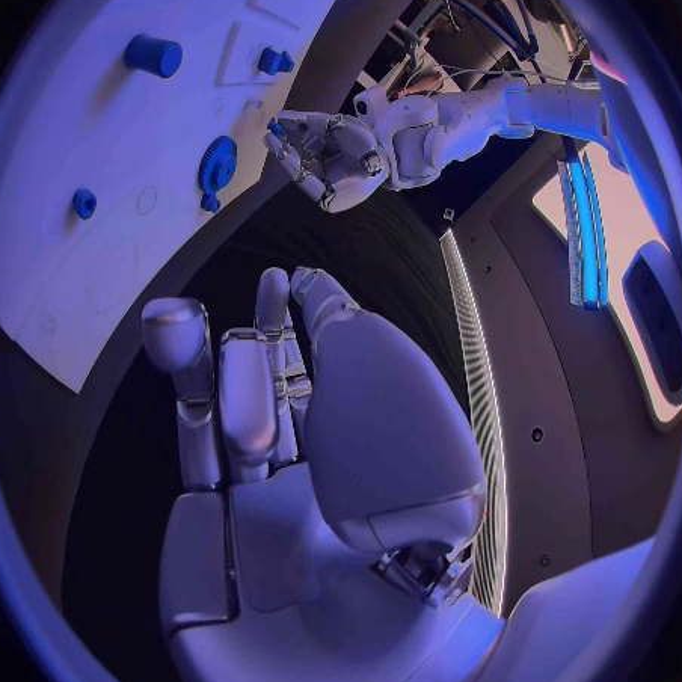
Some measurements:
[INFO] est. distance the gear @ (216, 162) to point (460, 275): 9 ft
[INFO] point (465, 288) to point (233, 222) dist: 8 ft
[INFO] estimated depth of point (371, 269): 4 ft
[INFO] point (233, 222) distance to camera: 1 ft
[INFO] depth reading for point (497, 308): 6 ft
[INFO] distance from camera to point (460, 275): 7 ft
